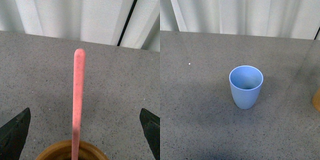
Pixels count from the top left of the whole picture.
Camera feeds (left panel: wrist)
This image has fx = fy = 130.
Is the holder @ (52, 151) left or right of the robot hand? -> Left, no doubt.
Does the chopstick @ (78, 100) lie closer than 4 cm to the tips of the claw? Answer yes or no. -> Yes.
